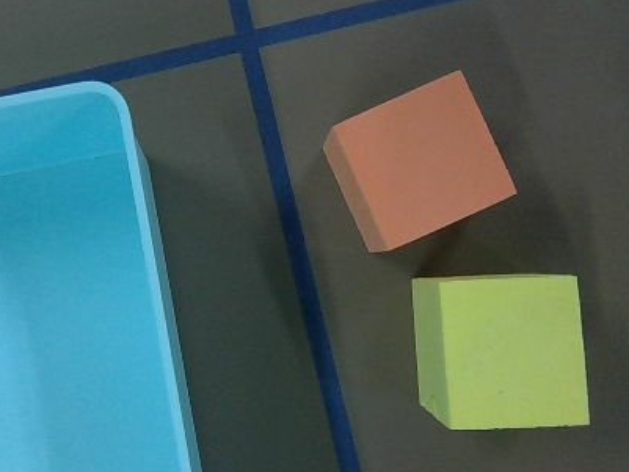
**Find the depth of the surface at column 603, row 46. Tell me briefly.**
The camera is 39.4 cm from the surface at column 603, row 46.

**Measure the straight-line distance from the surface at column 203, row 232 to the surface at column 165, row 182. Tell me briefly.**
I'd say 3.3 cm.

**Tell me the distance from the viewpoint to the surface at column 463, row 116. Tell me briefly.**
The camera is 33.0 cm from the surface at column 463, row 116.

**For this image, determine the depth of the surface at column 165, row 182. Tell me briefly.**
It's roughly 37.4 cm from the lens.

**What's the depth to the surface at column 203, row 232? Tell me briefly.**
It's roughly 37.5 cm from the lens.

**Let me know the depth of the surface at column 460, row 265. Tell me briefly.**
Close to 38.6 cm.

**From this vantage point, how far off is the surface at column 44, row 369? Tell me briefly.**
36.4 cm or so.

**Less than 20 cm from the camera: is that where the surface at column 54, row 54 is? (Y/N)**
N

